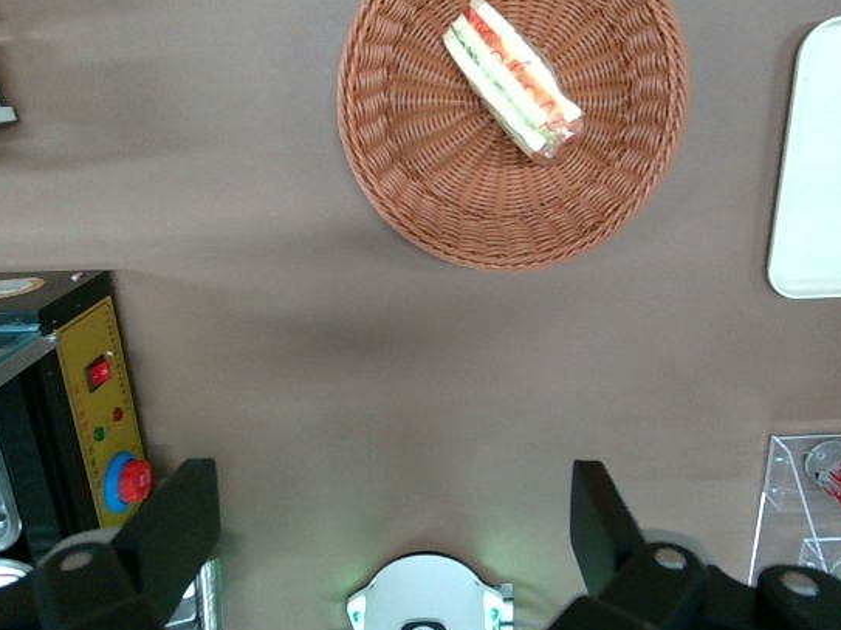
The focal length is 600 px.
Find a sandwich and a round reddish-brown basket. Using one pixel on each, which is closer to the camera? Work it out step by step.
Sandwich: pixel (511, 76), depth ≈ 46.0 cm
Round reddish-brown basket: pixel (409, 161), depth ≈ 56.1 cm
Compare the depths: 46.0 < 56.1
Closer: sandwich
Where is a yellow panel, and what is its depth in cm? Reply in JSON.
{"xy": [90, 380], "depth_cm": 55.2}
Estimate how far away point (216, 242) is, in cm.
59.4
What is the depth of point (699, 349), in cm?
63.6
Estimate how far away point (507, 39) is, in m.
0.47
